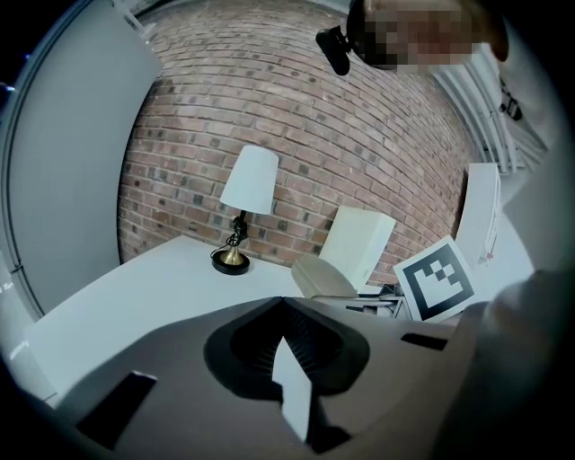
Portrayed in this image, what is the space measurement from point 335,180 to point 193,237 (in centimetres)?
66.2

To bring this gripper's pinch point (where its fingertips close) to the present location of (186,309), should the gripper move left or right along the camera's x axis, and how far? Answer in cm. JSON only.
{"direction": "left", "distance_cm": 22.1}

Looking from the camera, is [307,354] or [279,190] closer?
[307,354]

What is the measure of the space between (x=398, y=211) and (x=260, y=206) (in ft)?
2.30

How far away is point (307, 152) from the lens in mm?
493

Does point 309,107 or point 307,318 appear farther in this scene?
point 309,107

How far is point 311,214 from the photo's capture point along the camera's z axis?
0.56 metres

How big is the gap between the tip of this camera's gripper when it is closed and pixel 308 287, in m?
0.11

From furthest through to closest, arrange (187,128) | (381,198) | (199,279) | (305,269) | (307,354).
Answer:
1. (381,198)
2. (187,128)
3. (199,279)
4. (305,269)
5. (307,354)

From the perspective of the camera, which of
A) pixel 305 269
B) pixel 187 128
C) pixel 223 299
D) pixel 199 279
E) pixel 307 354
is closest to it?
pixel 307 354

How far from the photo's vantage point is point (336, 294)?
0.595ft

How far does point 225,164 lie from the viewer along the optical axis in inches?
18.79

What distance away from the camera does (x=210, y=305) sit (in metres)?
0.27

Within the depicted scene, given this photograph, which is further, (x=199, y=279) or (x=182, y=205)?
(x=182, y=205)

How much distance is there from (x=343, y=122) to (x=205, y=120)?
584mm

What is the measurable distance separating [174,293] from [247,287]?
19.8 centimetres

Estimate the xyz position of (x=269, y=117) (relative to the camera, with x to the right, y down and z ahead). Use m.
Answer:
(-0.065, -0.447, 0.445)

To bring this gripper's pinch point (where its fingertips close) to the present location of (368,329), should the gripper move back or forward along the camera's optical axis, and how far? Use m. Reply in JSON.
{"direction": "back", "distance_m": 0.059}

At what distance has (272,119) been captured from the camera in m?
0.45

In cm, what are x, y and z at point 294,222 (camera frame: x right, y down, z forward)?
(3.6, -3.1, 55.7)

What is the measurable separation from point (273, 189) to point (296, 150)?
0.21 meters

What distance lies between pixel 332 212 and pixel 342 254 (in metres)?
0.21

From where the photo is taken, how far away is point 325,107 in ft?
1.47

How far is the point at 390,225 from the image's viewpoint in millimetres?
317

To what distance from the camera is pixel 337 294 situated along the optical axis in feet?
0.59

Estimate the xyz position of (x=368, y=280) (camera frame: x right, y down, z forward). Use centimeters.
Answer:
(47.4, 29.1, 67.7)

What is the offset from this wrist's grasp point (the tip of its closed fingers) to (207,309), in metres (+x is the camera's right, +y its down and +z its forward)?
(-0.182, 0.126, 0.145)
